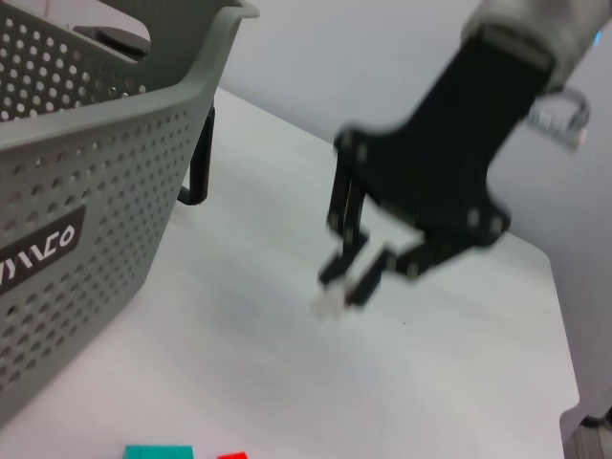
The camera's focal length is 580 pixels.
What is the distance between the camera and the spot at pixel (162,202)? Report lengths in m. 0.320 metres
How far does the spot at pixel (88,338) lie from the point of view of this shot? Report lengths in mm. 306 millimetres
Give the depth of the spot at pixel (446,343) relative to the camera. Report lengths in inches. 19.0 inches
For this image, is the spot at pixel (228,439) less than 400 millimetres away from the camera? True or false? True
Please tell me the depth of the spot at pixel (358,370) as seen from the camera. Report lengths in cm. 40.2 centimetres
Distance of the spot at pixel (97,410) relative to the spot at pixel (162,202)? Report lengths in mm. 111 millimetres
